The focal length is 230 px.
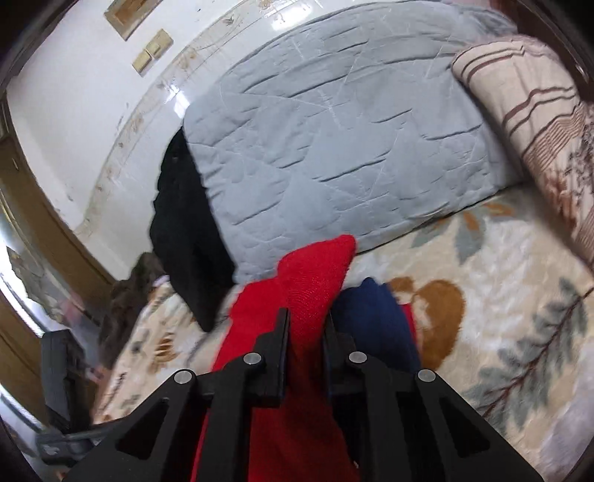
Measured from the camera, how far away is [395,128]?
0.215 meters

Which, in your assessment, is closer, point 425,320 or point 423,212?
point 425,320

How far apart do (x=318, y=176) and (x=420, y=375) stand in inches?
9.19

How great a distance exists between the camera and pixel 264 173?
27.8cm

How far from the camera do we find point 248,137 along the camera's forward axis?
0.277 metres

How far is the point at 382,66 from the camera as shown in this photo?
0.675 feet

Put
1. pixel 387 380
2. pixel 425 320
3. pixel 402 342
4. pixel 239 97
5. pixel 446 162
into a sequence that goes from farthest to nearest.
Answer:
pixel 239 97, pixel 446 162, pixel 425 320, pixel 402 342, pixel 387 380

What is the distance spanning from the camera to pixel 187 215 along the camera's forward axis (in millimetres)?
348

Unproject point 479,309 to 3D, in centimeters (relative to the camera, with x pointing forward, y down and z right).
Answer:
(14.6, 4.8, 15.1)

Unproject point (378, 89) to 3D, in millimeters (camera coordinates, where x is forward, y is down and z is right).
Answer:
(215, -200, 95)

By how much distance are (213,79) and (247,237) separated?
0.543m

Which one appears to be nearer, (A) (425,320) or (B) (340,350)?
(B) (340,350)

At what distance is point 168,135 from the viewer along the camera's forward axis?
596 millimetres

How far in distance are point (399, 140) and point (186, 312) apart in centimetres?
52.6

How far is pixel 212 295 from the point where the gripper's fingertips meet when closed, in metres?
0.288

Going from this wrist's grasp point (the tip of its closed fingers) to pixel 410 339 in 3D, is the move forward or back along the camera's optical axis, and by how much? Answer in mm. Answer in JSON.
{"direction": "forward", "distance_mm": 24}

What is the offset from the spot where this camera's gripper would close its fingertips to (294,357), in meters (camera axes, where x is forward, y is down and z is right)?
(-0.031, 0.012, -0.004)

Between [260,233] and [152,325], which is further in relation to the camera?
[152,325]

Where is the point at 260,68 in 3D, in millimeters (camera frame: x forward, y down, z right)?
(249, -270, -60)

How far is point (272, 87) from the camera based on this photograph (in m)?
0.251

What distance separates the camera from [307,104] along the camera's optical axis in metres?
0.245

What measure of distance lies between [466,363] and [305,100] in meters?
0.328

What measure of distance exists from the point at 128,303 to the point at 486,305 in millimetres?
885

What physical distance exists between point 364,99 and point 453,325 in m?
0.262

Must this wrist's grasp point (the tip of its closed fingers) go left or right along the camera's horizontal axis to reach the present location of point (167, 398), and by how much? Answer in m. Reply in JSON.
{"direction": "left", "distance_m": 0.043}

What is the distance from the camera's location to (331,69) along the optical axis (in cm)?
22.5

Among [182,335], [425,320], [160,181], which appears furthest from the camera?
[160,181]
